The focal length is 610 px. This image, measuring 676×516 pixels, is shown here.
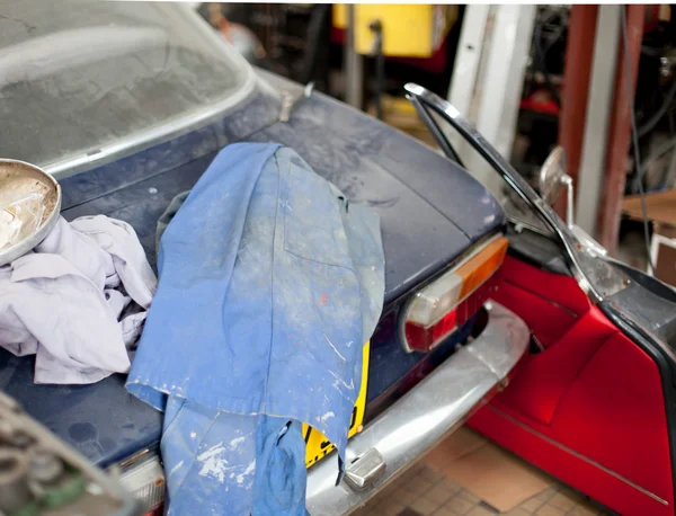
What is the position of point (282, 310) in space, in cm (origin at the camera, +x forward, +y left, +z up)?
(116, 11, -10)

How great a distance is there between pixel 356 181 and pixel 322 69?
9.51ft

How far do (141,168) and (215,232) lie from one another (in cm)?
40

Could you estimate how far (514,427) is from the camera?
6.42 ft

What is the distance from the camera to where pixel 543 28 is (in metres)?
3.10

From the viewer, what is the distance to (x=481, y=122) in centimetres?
271

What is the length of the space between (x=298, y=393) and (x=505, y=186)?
1.42 meters

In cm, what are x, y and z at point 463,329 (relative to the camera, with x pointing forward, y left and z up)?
(176, -36, -21)

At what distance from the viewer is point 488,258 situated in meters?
1.57

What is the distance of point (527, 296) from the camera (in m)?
1.91

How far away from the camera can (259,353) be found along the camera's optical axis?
110 cm

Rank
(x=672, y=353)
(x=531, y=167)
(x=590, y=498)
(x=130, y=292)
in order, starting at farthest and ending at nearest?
(x=531, y=167)
(x=590, y=498)
(x=672, y=353)
(x=130, y=292)

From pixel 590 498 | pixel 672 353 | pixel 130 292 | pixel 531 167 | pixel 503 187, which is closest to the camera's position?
pixel 130 292

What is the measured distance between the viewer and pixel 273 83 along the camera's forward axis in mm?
2090

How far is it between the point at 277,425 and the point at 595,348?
1030 mm

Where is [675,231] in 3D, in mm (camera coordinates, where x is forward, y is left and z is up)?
(2354, -1302, 102)

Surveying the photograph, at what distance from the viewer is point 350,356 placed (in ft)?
3.92

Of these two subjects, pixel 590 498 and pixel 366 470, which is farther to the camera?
pixel 590 498

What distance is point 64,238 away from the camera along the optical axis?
1155 mm

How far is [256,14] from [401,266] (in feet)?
11.9

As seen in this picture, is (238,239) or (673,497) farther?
(673,497)

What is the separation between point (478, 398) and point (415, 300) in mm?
372

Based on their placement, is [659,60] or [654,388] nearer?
[654,388]
